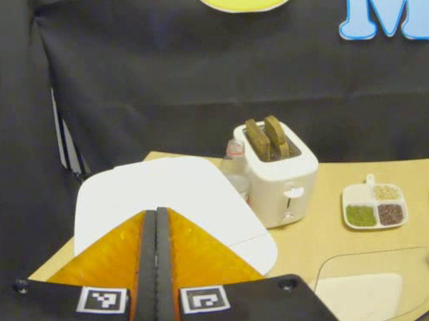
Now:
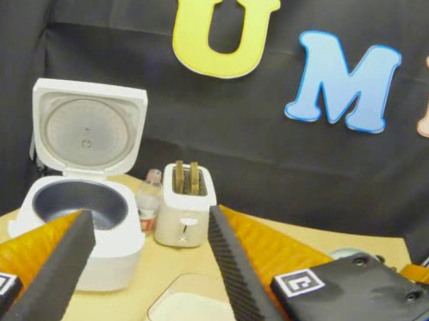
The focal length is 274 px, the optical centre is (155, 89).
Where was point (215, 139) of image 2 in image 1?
[274, 85]
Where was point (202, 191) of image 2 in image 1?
[293, 150]
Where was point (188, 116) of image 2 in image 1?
[234, 67]
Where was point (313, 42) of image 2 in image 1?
out of view
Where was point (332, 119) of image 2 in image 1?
[389, 31]
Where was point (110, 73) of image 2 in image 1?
[127, 43]
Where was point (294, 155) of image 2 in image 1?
[362, 84]
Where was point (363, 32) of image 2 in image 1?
out of view
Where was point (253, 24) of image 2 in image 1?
out of view
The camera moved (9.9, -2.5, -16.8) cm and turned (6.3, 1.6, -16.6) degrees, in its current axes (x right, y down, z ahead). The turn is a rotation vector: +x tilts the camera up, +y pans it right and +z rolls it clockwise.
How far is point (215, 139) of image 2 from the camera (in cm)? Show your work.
Same point in image 1: (274, 85)
Lens distortion: too large to triangulate
Estimated depth ≈ 93.3 cm
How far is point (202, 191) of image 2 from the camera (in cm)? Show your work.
Same point in image 1: (293, 150)
Lens distortion: too large to triangulate
Estimated depth ≈ 66.9 cm
